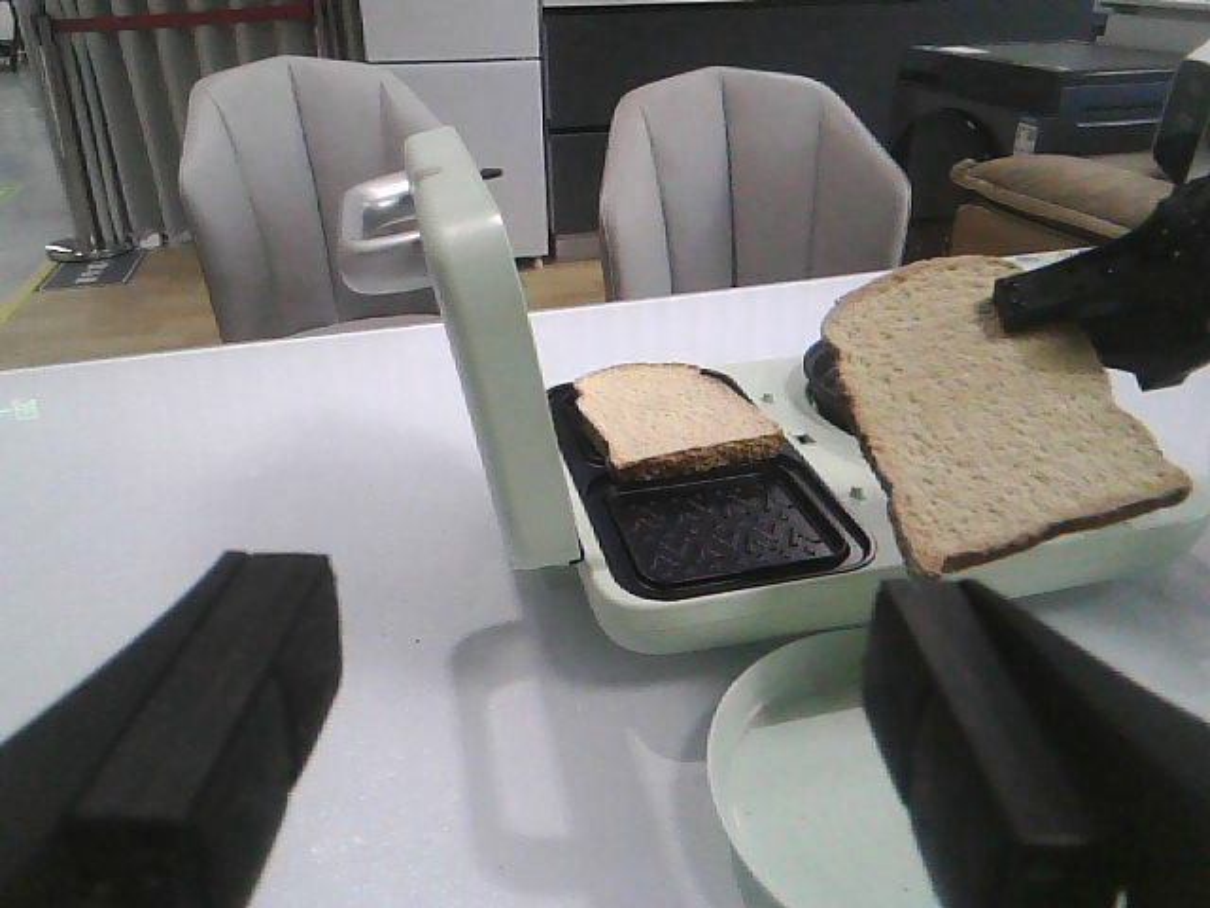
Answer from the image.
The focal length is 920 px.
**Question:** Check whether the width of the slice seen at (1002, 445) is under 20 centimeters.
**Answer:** yes

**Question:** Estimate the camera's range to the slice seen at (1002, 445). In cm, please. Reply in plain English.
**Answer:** In this image, the depth of the slice seen at (1002, 445) is roughly 37 centimeters.

